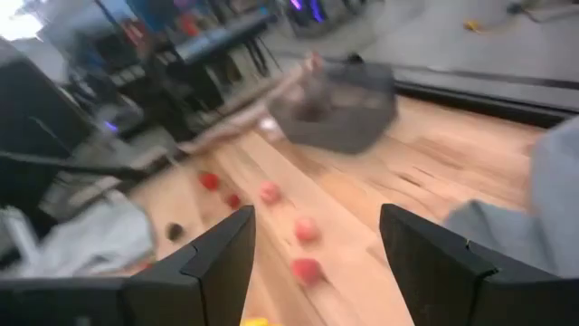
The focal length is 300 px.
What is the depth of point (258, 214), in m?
0.43
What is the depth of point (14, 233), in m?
0.62
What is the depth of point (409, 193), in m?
0.34
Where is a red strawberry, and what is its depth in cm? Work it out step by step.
Location: (306, 267)
Opposite edges: (292, 272), (321, 272)
Apparent span = 321 - 292 = 29 px
Physical span ≈ 2.9 cm
Depth = focal length · physical span / apparent span = 300 · 2.9 / 29 = 30.0 cm
